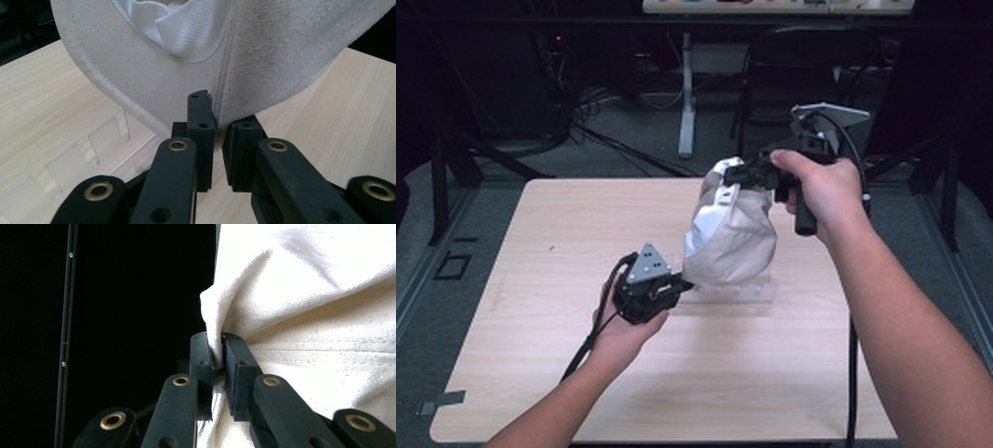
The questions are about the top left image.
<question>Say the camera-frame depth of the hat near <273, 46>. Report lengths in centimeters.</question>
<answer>7.4</answer>
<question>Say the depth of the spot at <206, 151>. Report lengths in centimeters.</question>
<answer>8.5</answer>
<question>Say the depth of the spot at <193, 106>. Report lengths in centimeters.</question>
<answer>10.3</answer>
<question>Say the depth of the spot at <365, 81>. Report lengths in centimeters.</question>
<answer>34.6</answer>
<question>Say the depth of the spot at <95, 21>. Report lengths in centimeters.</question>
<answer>16.7</answer>
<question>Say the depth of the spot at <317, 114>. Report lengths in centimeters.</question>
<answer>30.5</answer>
